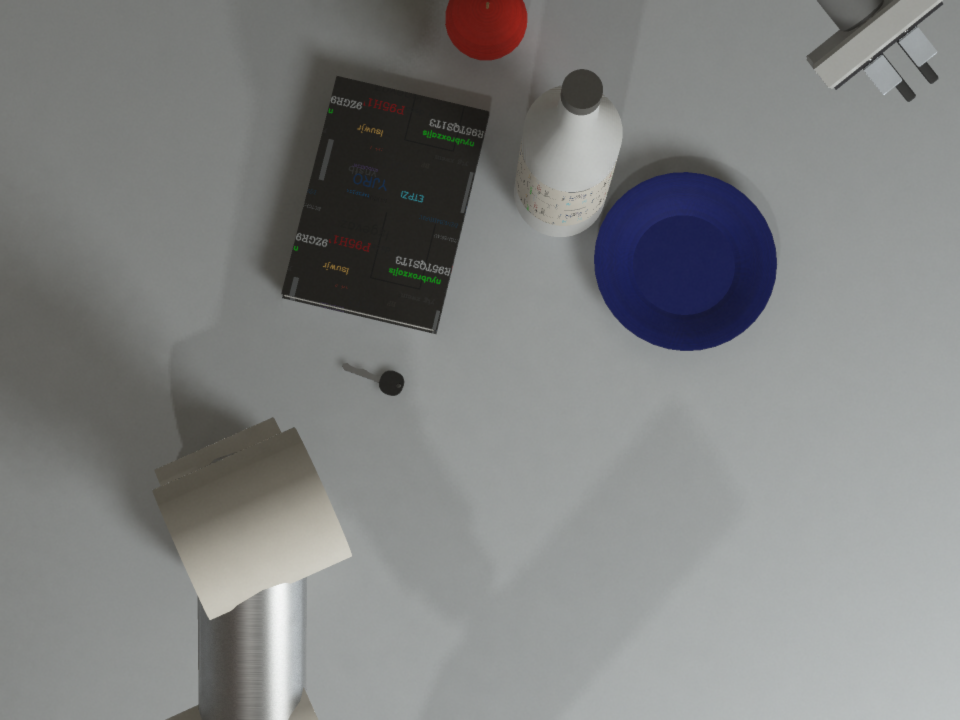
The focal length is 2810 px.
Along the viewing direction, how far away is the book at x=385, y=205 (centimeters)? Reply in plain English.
Somewhere near 230 cm.

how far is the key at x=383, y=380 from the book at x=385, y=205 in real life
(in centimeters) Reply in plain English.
About 14 cm, straight-line.

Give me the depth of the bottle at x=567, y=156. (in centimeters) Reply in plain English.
Somewhere near 211 cm.

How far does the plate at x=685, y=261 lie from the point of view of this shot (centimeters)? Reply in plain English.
The plate at x=685, y=261 sits about 231 cm away.

